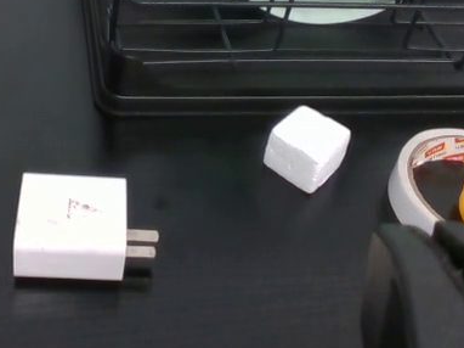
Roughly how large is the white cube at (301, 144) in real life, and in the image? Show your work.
True size ≈ 4.4 cm
Edge pixels: (274, 127), (338, 167)
Apparent size = sqrt((338 - 274)^2 + (167 - 127)^2) = 75 px
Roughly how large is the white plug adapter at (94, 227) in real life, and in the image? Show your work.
True size ≈ 6.8 cm
Edge pixels: (16, 224), (156, 231)
Apparent size = sqrt((156 - 16)^2 + (231 - 224)^2) = 140 px
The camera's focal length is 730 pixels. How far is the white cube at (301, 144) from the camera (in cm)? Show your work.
Distance = focal length * true size / apparent size = 730 * 4.4 / 75 = 42.8 cm
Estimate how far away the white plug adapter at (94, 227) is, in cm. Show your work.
Distance = focal length * true size / apparent size = 730 * 6.8 / 140 = 35.5 cm
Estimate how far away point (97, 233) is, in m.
0.342
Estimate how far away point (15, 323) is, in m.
0.332
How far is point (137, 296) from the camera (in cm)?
35.0
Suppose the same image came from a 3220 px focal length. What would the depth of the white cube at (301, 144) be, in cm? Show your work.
Distance = focal length * true size / apparent size = 3220 * 4.4 / 75 = 188.9 cm
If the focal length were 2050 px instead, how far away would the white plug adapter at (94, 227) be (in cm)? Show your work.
Distance = focal length * true size / apparent size = 2050 * 6.8 / 140 = 99.6 cm
